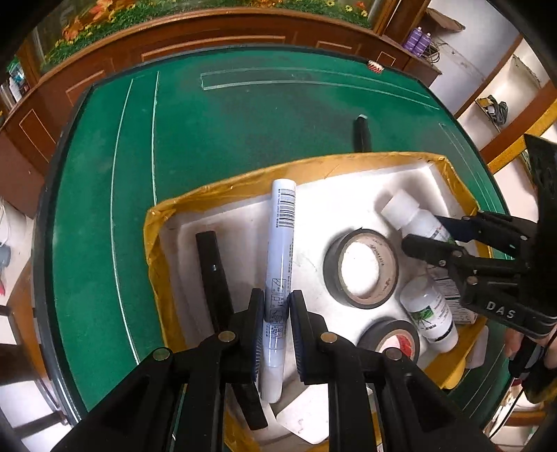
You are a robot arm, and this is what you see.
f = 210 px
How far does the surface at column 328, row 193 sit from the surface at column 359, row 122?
13.1 centimetres
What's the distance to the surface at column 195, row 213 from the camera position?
13.0 centimetres
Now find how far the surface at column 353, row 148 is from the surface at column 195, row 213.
18.1 centimetres
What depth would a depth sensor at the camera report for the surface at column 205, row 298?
12.3 centimetres
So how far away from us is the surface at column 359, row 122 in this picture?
21.6 centimetres
